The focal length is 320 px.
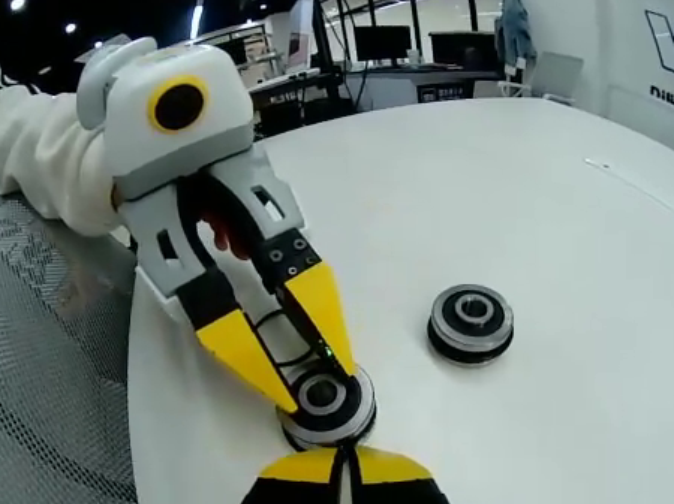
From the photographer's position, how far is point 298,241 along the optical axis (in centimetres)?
13.8

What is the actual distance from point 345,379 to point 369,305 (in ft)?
0.211

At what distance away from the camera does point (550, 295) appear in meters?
0.160

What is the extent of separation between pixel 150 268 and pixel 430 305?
145 millimetres

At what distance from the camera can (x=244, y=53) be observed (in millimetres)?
3066

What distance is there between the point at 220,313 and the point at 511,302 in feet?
0.504

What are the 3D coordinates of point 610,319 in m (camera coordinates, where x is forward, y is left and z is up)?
(0.135, -0.165, -0.033)

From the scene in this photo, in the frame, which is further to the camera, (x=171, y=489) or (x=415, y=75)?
(x=415, y=75)

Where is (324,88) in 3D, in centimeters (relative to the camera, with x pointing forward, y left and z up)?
(80.0, 3.5, 45.7)

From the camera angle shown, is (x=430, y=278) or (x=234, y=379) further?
(x=430, y=278)

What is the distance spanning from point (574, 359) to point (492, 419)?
6.0 cm

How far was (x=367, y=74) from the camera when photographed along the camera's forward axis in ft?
6.982

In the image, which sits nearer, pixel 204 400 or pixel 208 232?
pixel 204 400

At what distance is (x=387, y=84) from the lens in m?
2.043

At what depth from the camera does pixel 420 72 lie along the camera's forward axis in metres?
1.856

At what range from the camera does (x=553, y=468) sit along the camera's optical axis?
83 mm

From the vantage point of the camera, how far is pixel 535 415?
105 mm

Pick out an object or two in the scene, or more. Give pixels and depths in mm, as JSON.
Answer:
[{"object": "metal wheel", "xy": [325, 400], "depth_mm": 114}]
